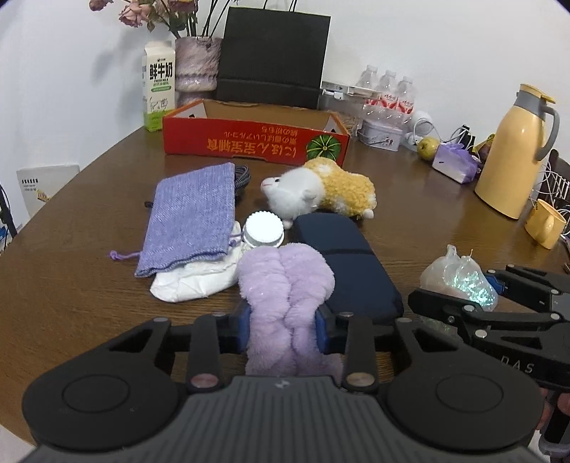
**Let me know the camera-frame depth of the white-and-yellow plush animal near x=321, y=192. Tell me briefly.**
The white-and-yellow plush animal near x=321, y=192 sits about 29.3 centimeters away.

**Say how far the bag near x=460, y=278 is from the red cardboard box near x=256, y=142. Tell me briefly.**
That's roughly 36.4 centimeters.

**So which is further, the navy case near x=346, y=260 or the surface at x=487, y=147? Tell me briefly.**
That would be the surface at x=487, y=147.

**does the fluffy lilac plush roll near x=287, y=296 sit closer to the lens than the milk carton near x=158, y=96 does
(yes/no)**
yes

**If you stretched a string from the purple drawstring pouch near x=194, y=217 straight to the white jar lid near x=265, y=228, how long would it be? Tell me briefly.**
Somewhere around 7.0 centimeters.

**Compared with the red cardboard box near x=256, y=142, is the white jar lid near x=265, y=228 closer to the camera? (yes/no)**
yes

